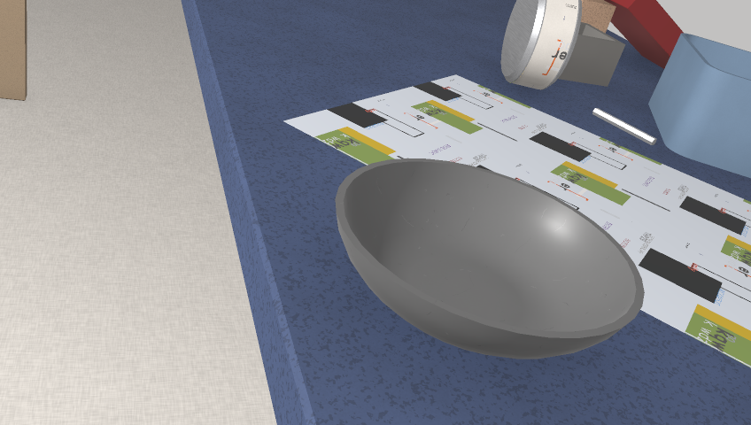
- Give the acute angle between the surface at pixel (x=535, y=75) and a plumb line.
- 37°
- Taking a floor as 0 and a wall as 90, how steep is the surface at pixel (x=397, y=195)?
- 56°
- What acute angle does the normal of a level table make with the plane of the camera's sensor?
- 28°
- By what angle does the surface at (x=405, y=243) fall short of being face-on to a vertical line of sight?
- 28°
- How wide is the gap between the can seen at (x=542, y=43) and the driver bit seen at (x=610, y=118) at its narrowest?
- 0.038 metres
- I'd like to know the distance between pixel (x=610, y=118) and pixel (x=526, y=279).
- 0.290 metres
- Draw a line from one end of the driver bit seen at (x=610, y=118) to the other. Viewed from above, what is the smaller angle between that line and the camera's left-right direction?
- 52°
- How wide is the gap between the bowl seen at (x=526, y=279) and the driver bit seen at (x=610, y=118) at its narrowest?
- 0.247 metres
